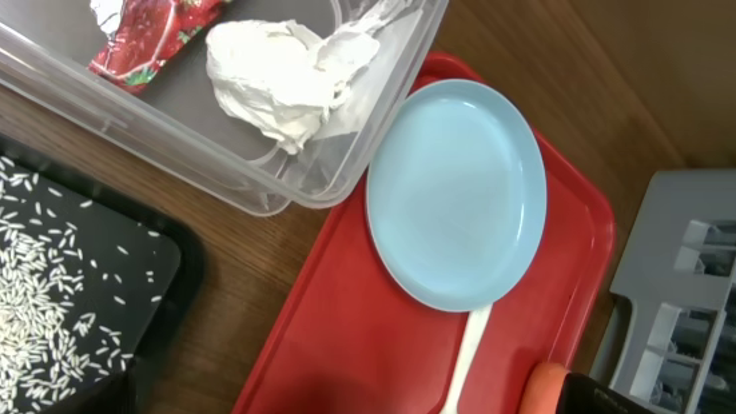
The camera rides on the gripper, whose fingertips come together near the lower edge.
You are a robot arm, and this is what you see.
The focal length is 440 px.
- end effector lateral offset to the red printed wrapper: 0.108 m to the left.
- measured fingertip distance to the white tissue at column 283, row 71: 0.197 m.
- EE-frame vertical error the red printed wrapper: 0.077 m up.
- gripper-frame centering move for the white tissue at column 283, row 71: 0.037 m to the left, then 0.051 m up.
